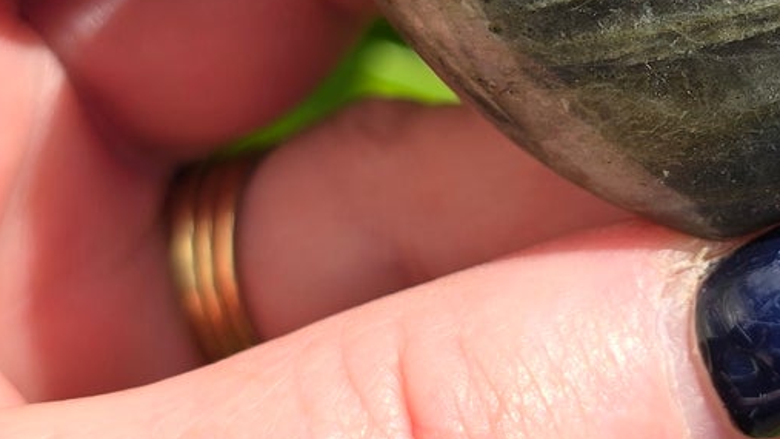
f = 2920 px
Operator: Depth check: is pixel (771, 373) in front of pixel (71, 140) from the camera's point of view? Write 1 for yes and 0 for no.
Robot: 1
Operator: What is the distance between the gold ring at (208, 253) and pixel (376, 401), measured point to point (centimetres)? Round it.
Robot: 6 cm
Operator: Which sits further from the lens, the gold ring at (208, 253) or pixel (406, 348)?
Robot: the gold ring at (208, 253)
Operator: Could you estimate how far pixel (376, 401) is from the camera (centimetres)? Round it.
Robot: 16 cm
Operator: Straight-line distance, pixel (406, 348) to pixel (71, 140) (centimetres)? Round it.
Robot: 6 cm
